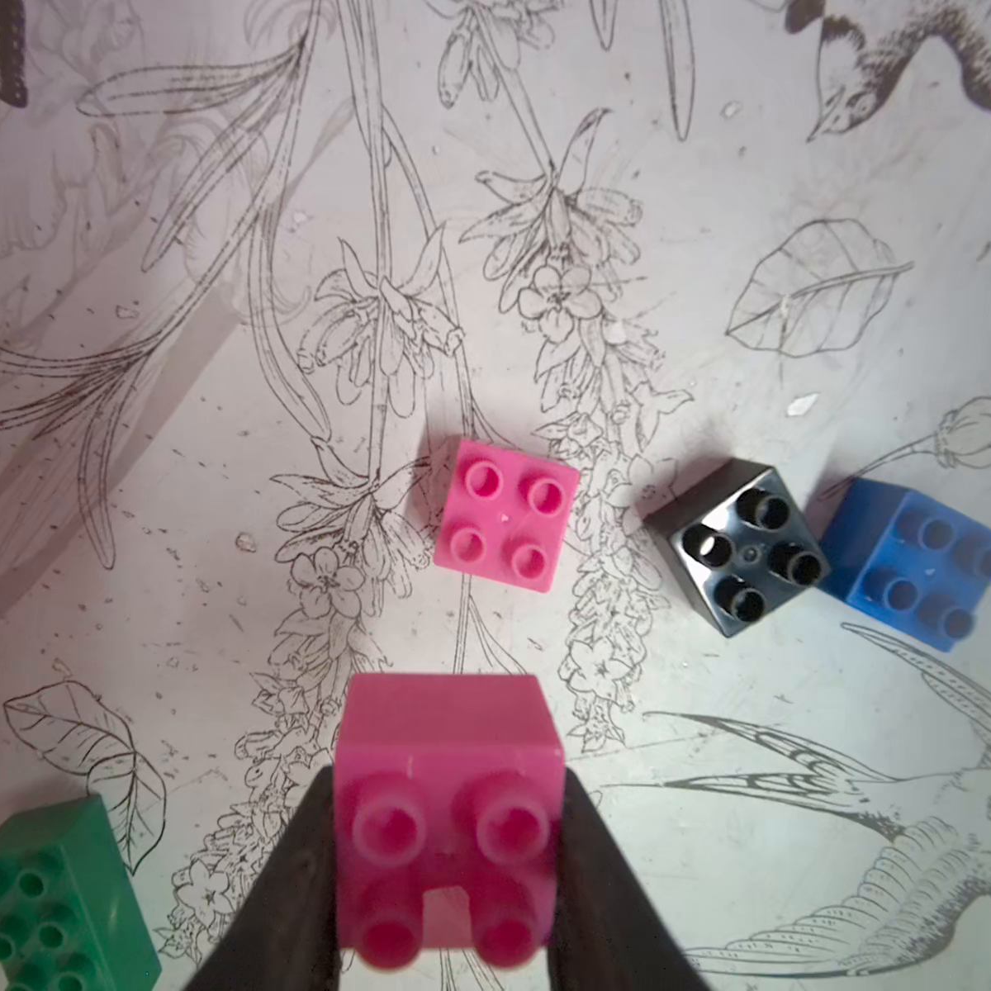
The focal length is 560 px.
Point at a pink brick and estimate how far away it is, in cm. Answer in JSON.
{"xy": [449, 748], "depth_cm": 7.8}
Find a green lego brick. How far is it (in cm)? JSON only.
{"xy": [53, 899], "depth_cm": 16.3}
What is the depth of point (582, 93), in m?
0.147
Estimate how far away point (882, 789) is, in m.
0.173
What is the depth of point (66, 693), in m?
0.175
